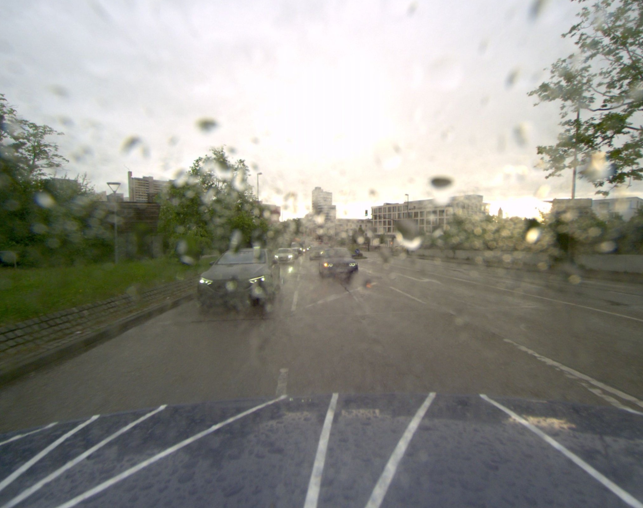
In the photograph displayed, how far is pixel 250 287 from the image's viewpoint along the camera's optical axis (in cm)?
747

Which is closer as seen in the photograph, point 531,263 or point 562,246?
point 562,246

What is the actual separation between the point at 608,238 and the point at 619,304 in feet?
38.6

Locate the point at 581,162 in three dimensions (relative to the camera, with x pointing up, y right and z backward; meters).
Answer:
(4.18, 11.99, -12.50)

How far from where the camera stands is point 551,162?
1354cm

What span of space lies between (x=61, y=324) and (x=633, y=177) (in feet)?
59.8

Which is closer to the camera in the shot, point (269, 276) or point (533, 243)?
point (269, 276)

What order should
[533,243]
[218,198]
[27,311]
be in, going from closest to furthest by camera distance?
[27,311] < [533,243] < [218,198]

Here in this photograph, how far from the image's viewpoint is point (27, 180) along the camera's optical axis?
20.8 meters

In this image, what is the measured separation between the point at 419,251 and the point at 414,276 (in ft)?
97.9

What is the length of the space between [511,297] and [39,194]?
2888 cm

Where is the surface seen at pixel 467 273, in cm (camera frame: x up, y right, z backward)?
(-107, 828, -1580)

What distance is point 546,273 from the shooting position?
15106 mm

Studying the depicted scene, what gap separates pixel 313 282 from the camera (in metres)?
12.9

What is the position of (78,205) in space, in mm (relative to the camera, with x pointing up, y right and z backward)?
(3873, -19123, -23772)

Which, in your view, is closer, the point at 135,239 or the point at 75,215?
the point at 75,215

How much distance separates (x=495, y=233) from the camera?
25345mm

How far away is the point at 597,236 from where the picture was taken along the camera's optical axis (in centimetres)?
1619

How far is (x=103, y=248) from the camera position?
22.7m

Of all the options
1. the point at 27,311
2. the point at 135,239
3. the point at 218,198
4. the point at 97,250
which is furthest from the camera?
the point at 218,198

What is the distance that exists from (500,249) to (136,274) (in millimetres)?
24685

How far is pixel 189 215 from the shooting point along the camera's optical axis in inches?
1476

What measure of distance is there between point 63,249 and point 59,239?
1.18 meters
